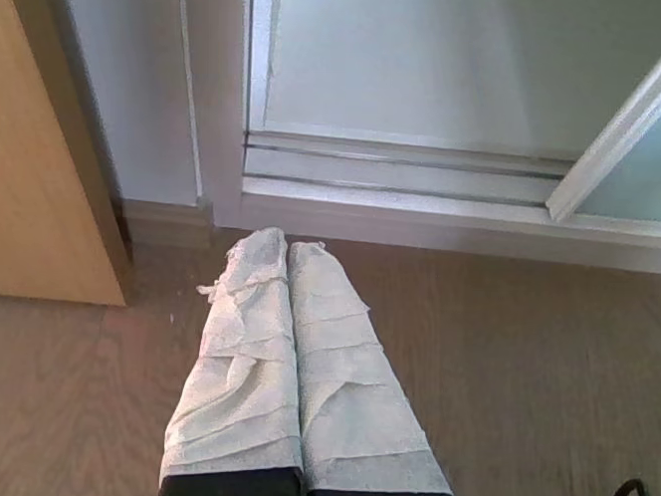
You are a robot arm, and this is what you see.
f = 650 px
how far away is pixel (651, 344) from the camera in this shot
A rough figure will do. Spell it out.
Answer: Eighty-two centimetres
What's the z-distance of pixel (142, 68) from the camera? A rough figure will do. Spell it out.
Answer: Fifty-five centimetres
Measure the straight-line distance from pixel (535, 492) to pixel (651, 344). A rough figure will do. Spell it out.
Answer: Twenty-four centimetres
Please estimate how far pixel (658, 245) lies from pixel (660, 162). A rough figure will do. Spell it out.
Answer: Sixteen centimetres
